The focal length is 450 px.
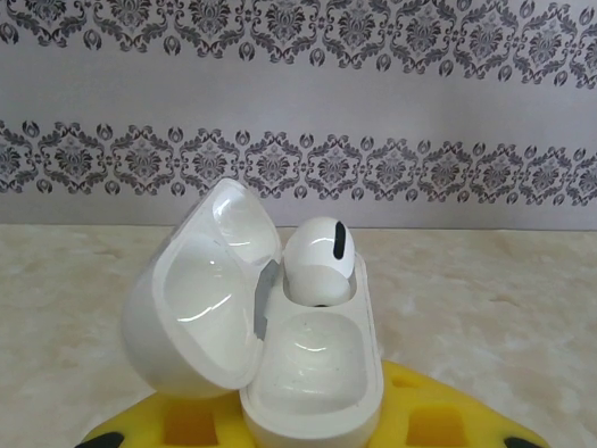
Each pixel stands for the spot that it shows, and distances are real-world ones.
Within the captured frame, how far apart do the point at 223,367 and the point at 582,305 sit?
18.01 inches

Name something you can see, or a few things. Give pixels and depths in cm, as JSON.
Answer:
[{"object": "white charging case", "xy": [311, 384], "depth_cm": 6.7}, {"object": "lid", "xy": [197, 290], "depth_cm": 6.9}]

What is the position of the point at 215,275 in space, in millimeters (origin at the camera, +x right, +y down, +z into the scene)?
(-14, 9, 75)

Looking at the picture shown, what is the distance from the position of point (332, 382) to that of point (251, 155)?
37.3 cm

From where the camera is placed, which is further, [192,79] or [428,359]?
[192,79]

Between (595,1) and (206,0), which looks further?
(595,1)

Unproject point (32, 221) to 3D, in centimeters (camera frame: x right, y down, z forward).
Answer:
(-25.7, -0.3, 43.5)

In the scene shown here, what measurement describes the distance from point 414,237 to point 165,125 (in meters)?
0.277

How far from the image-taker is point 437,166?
45.8 cm

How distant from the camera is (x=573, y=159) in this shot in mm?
475

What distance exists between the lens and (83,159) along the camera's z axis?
40.8 centimetres

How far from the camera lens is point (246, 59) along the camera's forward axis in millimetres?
377

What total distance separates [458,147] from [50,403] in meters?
0.408

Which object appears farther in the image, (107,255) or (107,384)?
(107,255)

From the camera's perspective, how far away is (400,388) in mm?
75

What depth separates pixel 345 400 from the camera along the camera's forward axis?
0.211 ft

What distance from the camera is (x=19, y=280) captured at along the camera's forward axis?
37.4cm

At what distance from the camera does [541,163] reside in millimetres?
473
